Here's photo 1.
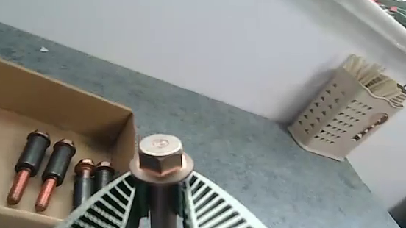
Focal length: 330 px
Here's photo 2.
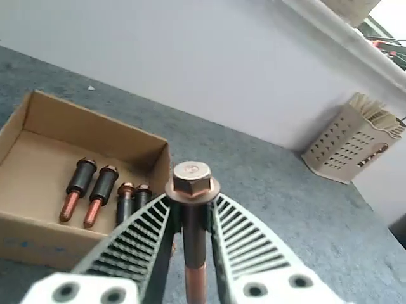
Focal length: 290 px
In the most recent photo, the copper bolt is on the left.
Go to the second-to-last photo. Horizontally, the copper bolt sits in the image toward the left.
